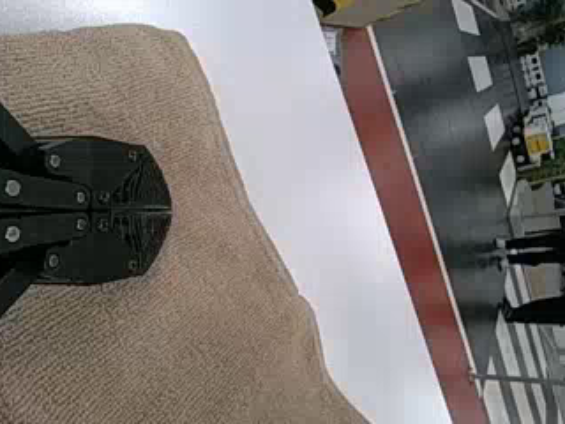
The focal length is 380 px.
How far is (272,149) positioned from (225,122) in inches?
1.93

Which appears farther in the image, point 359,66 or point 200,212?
point 359,66

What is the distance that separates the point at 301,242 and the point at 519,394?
5.14 m

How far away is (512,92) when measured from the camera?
30.476 ft

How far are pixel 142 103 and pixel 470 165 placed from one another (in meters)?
4.87

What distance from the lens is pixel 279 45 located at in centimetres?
33.9

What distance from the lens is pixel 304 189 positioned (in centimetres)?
32.9

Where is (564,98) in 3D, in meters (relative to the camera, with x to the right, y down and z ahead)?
(8.914, -3.609, 11.599)

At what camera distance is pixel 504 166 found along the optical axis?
6.35m

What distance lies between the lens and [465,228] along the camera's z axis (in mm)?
3768

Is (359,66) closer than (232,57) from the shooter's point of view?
No

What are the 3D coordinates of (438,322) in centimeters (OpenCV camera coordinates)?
(114.0, 80.5, 273.4)

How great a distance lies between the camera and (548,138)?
278.46 inches

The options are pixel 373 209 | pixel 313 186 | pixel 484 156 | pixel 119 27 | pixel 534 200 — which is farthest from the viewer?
pixel 534 200

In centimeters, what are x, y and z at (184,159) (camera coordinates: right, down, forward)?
(-6.0, -3.2, 23.8)

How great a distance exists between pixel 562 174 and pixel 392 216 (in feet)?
21.52

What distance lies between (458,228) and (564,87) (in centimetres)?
1149.3

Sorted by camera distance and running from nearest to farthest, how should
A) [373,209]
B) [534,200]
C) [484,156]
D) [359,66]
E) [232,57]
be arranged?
[232,57], [373,209], [359,66], [484,156], [534,200]

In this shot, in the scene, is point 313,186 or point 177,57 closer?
point 177,57

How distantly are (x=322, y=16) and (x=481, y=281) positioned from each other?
314.5 cm

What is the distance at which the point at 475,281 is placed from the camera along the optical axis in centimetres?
370.2

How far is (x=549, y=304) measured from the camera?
394.1 centimetres

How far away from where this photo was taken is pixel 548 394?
18.071 ft
